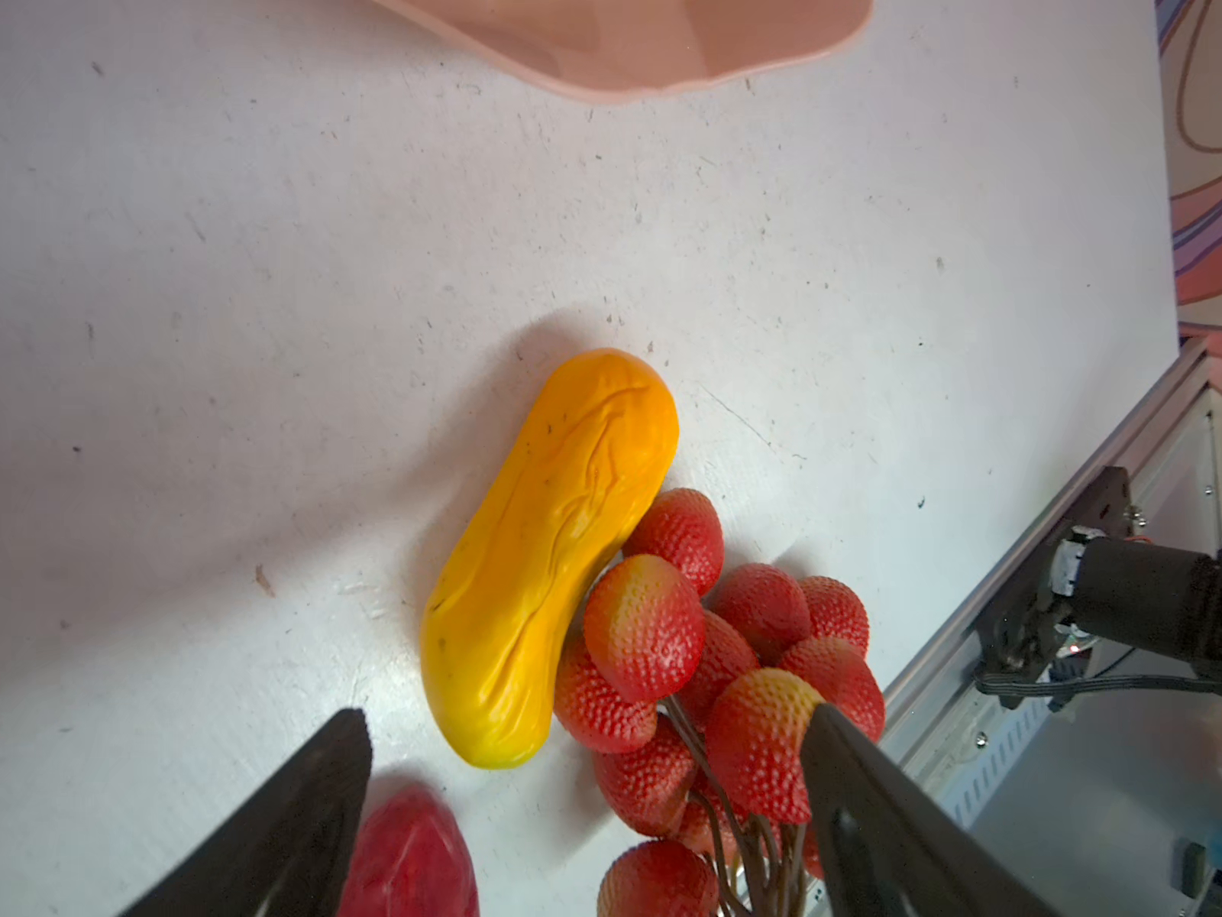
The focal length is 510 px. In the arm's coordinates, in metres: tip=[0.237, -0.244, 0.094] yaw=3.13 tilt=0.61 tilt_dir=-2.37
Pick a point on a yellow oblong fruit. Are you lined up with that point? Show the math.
Yellow oblong fruit: pixel (551, 555)
Spot straight below the gripper: (494, 649)
Offset right in the image ≈ 0.017 m
Offset up in the image ≈ 0.022 m
Image right, in the arm's axes = (cos(yaw), sin(yaw)) = (cos(3.13), sin(3.13)) = (-1.000, 0.012)
Image up, in the arm's axes = (-sin(yaw), cos(yaw)) = (-0.012, -1.000)
Move = offset right × image right + offset up × image up = 0.017 × (-1.000, 0.012) + 0.022 × (-0.012, -1.000) = (-0.017, -0.022) m
New position = tip + move = (0.237, -0.244) + (-0.017, -0.022) = (0.220, -0.266) m
Distance to move = √((-0.017)² + (-0.022)²) = 0.028 m
Lined up (within 0.02 m)? 0.028 ≥ 0.02, so no
